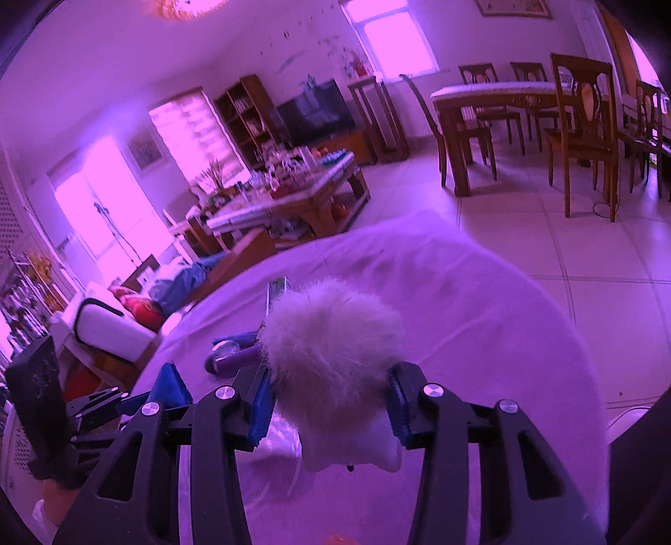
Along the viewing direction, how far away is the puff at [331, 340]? Roughly 90 mm.
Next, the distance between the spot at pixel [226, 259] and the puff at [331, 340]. Close to 1118 mm.
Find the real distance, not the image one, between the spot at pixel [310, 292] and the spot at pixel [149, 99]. Estimated: 4611 mm.
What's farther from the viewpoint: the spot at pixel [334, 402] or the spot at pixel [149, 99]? Probably the spot at pixel [149, 99].
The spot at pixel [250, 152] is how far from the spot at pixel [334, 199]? The distance is about 2799 mm.
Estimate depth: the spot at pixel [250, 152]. It's roughly 4062 mm from the lens.
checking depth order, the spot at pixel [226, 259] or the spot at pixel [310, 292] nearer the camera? Closer: the spot at pixel [310, 292]
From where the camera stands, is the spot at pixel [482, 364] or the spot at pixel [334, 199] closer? Going with the spot at pixel [482, 364].
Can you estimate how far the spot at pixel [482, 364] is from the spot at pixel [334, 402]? Estimated: 139 mm.
